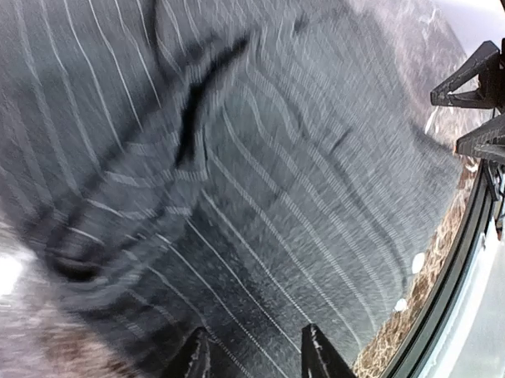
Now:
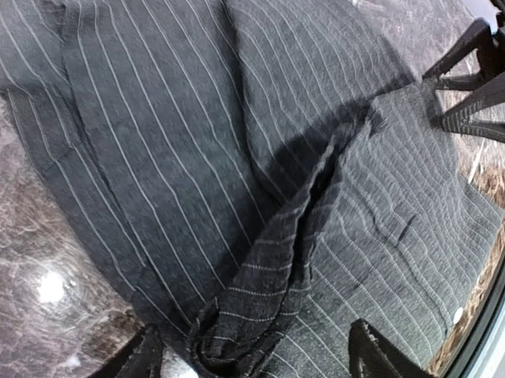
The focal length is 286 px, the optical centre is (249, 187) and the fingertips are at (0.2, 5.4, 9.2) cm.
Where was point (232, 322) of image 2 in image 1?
[96, 215]
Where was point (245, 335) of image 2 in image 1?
[112, 235]
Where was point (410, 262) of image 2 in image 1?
[350, 179]
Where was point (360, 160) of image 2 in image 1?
[282, 48]
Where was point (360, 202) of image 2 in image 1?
[281, 92]
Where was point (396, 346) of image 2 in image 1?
[337, 290]
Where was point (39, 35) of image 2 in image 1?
out of view
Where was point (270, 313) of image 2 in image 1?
[150, 205]
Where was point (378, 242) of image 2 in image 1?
[305, 146]
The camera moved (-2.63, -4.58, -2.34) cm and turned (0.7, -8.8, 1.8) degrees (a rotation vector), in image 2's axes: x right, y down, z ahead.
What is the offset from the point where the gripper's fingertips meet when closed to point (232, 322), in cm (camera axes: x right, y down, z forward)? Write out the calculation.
Same point in image 1: (96, 215)
Lens distortion: too large to triangulate
Depth ≈ 11.2 cm
Right of the camera ≈ -0.7 cm
Down from the camera ≈ 5.8 cm
Offset = (right, down, depth) - fingertips = (-0.7, 5.8, 11.2) - (0.2, 5.4, 9.2) = (-0.9, 0.4, 2.0) cm
If I closed now, would that point be between the fingertips? no
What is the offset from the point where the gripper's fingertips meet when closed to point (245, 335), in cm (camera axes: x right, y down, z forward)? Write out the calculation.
Same point in image 1: (112, 235)
Lens distortion: too large to triangulate
Depth ≈ 11.0 cm
Right of the camera ≈ -0.2 cm
Down from the camera ≈ 6.3 cm
Offset = (right, down, depth) - fingertips = (-0.2, 6.3, 11.0) - (0.2, 5.4, 9.2) = (-0.4, 0.9, 1.8) cm
If I closed now, would that point be between the fingertips? maybe
